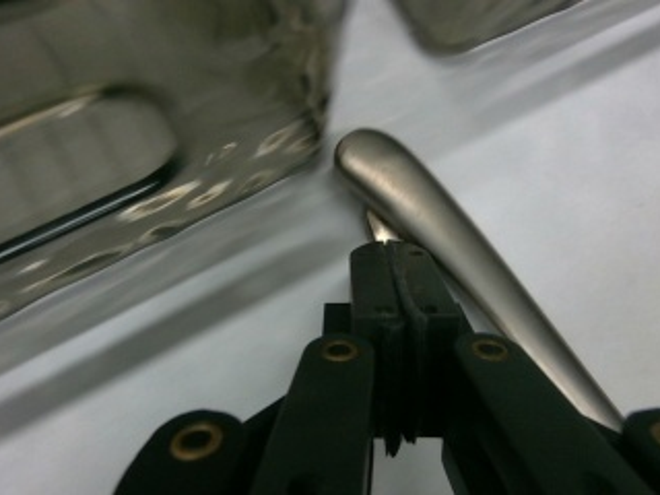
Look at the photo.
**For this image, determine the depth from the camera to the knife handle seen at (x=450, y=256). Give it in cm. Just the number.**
9.6

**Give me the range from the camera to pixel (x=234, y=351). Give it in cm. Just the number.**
10.5

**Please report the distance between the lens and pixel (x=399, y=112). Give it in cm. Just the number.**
12.2

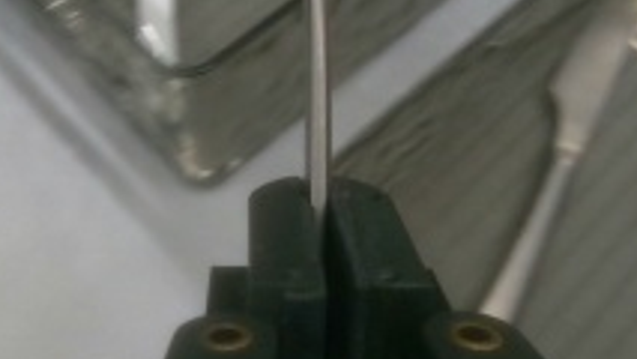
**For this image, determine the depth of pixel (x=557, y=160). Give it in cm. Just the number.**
25.2

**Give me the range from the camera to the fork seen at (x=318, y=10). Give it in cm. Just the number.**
12.3

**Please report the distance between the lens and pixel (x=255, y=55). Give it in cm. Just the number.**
18.5

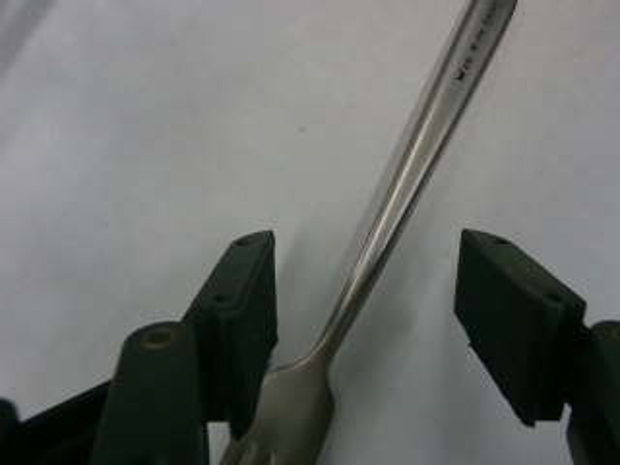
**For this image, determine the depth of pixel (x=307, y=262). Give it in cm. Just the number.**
12.2

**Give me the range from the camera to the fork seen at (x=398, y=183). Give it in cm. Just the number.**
12.4

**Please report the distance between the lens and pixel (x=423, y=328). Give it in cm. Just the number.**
12.0

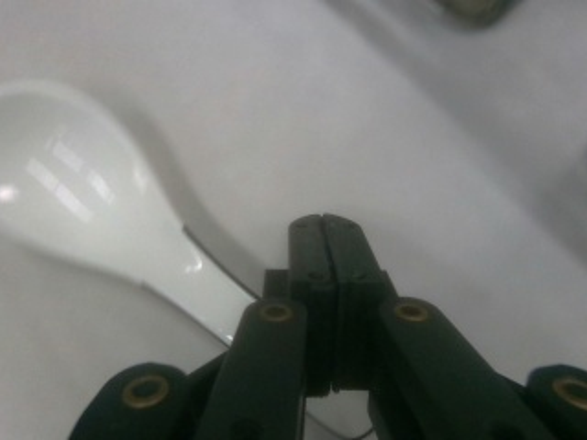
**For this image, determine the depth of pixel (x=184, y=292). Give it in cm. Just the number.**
10.3

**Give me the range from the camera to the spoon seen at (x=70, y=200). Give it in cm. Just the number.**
10.0

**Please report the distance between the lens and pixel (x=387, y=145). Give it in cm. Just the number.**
11.9

